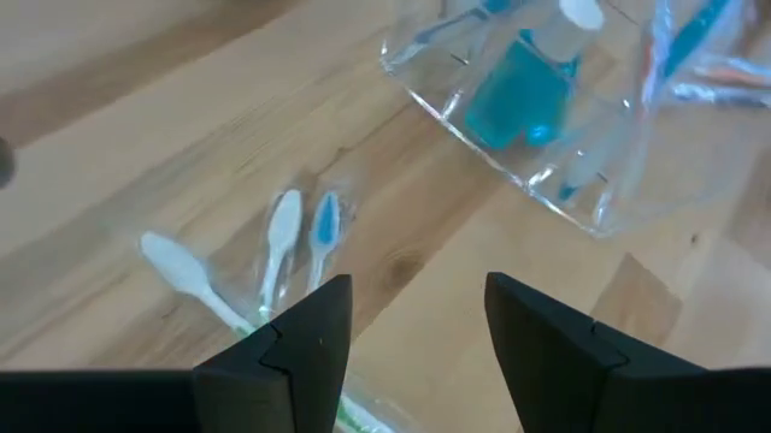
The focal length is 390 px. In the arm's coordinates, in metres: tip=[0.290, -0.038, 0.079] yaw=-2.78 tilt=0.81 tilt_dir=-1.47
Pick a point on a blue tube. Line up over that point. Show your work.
Blue tube: pixel (521, 98)
Where the gripper would land: (360, 334)
Error right in the image ≈ 0.078 m
Error up in the image ≈ 0.124 m
Image right, in the arm's axes = (cos(yaw), sin(yaw)) = (cos(-2.78), sin(-2.78)) = (-0.935, -0.354)
Image up, in the arm's axes = (-sin(yaw), cos(yaw)) = (0.354, -0.935)
Move = error right × image right + error up × image up = 0.078 × (-0.935, -0.354) + 0.124 × (0.354, -0.935) = (-0.029, -0.144) m
Goal = tip + move = (0.290, -0.038) + (-0.029, -0.144) = (0.261, -0.182) m
Distance to move = √((-0.029)² + (-0.144)²) = 0.147 m
Lined up before moving (within 0.02 m)? 0.147 ≥ 0.02, so no
